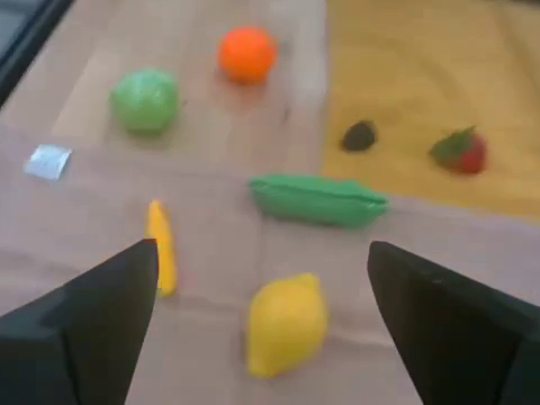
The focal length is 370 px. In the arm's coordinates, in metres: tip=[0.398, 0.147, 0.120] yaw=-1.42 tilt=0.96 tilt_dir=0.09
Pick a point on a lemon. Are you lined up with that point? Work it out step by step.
Lemon: pixel (287, 323)
Spot straight below the gripper: (232, 354)
Gap right in the picture ≈ 0.026 m
Gap up in the picture ≈ 0.008 m
Picture right, in the arm's axes = (cos(yaw), sin(yaw)) = (cos(-1.42), sin(-1.42)) = (0.150, -0.989)
Picture up, in the arm's axes = (-sin(yaw), cos(yaw)) = (0.989, 0.150)
Move = gap right × picture right + gap up × picture up = 0.026 × (0.150, -0.989) + 0.008 × (0.989, 0.150) = (0.012, -0.025) m
Goal = tip + move = (0.398, 0.147) + (0.012, -0.025) = (0.410, 0.122) m
Distance to move = √(0.012² + (-0.025)²) = 0.028 m
Lined up (within 0.02 m)? 0.028 ≥ 0.02, so no
